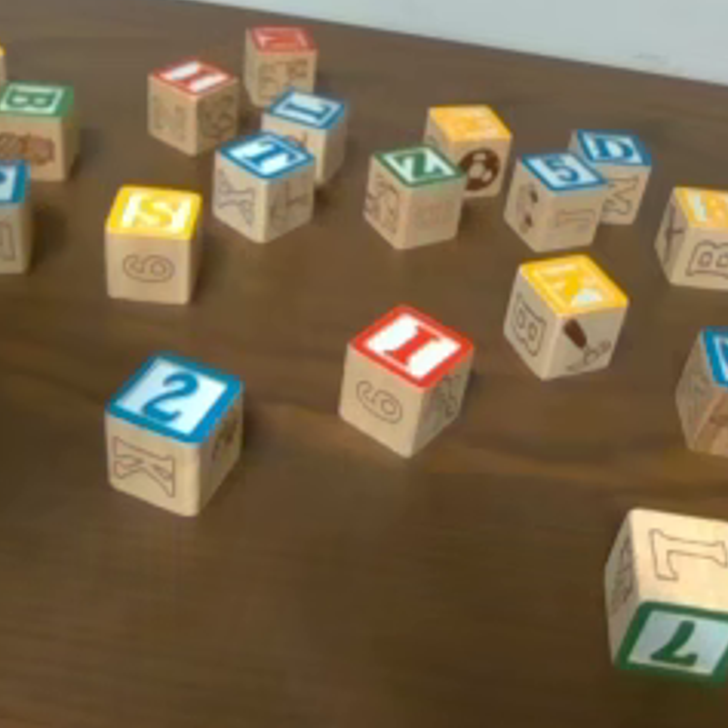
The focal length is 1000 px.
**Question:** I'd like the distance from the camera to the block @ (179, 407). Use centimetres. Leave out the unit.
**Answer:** 28

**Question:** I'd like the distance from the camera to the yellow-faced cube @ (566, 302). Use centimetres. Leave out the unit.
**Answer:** 34

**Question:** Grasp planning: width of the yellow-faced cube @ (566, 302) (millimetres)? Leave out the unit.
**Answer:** 42

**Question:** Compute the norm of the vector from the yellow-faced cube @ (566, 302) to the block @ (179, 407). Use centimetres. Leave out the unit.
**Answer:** 14

